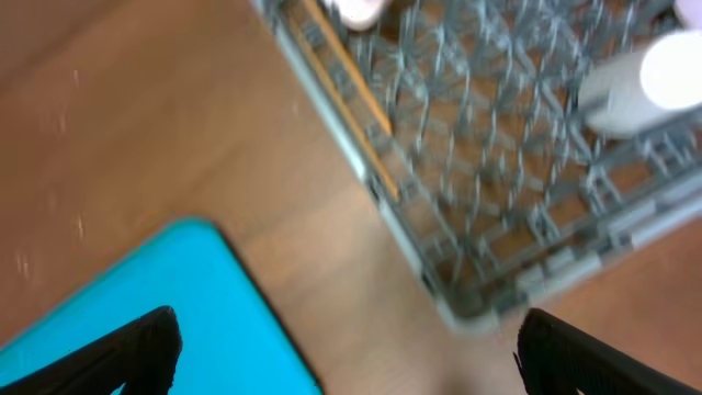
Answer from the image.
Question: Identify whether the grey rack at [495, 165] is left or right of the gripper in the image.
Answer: right

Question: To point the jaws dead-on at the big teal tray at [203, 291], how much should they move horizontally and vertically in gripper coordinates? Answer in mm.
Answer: 180 left / 217 down

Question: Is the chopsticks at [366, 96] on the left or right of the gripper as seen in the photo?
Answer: right

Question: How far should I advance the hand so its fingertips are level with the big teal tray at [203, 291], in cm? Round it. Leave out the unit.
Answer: 28

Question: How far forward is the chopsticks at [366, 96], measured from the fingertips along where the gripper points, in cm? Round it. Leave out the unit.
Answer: 33

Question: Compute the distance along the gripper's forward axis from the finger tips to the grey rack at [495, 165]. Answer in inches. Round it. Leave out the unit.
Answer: 12

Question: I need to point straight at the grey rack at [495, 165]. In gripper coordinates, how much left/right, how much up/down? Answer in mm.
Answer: 162 right / 62 down

